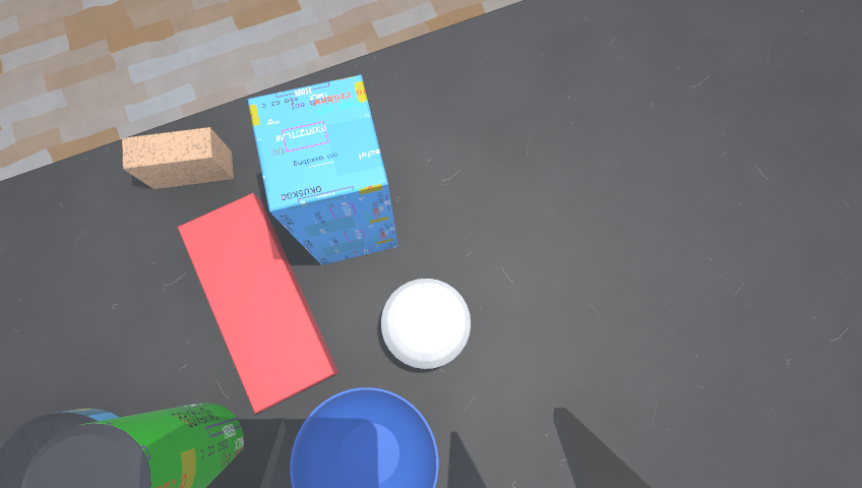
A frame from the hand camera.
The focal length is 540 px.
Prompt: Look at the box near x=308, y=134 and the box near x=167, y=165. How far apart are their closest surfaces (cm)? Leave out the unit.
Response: 5.3

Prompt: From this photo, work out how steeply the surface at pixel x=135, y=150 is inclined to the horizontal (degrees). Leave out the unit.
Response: 0

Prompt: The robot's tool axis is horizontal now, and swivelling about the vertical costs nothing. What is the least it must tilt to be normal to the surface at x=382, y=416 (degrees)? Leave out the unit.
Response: 49

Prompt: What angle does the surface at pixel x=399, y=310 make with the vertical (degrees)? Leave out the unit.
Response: 52

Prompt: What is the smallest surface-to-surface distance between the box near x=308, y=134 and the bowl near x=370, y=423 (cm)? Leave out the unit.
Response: 8.6

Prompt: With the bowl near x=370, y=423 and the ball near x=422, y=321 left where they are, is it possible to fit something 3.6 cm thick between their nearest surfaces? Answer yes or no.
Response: No

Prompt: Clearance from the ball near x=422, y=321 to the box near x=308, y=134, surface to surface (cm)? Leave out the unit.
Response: 3.1

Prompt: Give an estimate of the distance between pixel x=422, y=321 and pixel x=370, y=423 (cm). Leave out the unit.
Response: 8.8

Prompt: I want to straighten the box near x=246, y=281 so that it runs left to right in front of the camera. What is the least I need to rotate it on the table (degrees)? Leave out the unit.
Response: 63

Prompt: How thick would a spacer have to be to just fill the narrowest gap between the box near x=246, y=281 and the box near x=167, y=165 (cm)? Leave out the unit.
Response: 2.5

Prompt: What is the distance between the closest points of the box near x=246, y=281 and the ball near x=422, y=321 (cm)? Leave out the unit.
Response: 3.8

